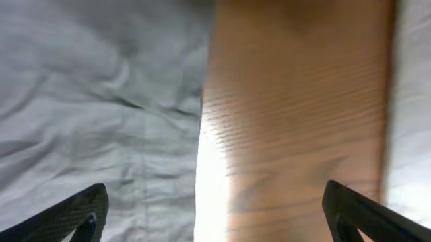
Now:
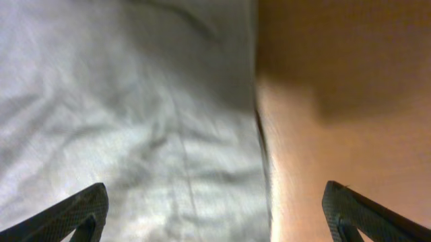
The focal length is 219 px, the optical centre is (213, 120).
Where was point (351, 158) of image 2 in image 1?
[276, 102]
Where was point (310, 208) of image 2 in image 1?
[253, 142]
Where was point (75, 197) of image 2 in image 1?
on the gripper
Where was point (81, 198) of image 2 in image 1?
on the gripper
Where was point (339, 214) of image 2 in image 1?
on the gripper
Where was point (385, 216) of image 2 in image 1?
on the gripper
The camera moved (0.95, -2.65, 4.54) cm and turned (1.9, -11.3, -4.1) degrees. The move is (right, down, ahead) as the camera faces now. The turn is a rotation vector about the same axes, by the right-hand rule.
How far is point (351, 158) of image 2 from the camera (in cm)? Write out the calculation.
In image 1: (276, 102)
Lens distortion: small
Without the rotation = (276, 102) rotated by (-1.9, 11.3, 4.1) degrees = (327, 115)
Shift in y = 115 - 158 = -43 px
Pixels from centre = 115 - 120 = -5 px
Depth = (focal length × move down - pixels from centre × move ahead) / shift = (219 × (-2.65) - (-5) × 4.54) / (-43) = (-580.35 - (-22.7)) / (-43) = -557.65 / (-43) = 13.0 cm
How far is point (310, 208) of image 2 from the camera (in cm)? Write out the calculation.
In image 1: (253, 142)
Lens distortion: small
Without the rotation = (253, 142) rotated by (-1.9, 11.3, 4.1) degrees = (298, 155)
Shift in y = 155 - 208 = -53 px
Pixels from centre = 155 - 120 = 35 px
Depth = (focal length × move down - pixels from centre × move ahead) / shift = (219 × (-2.65) - 35 × 4.54) / (-53) = (-580.35 - 158.9) / (-53) = -739.25 / (-53) = 13.9 cm
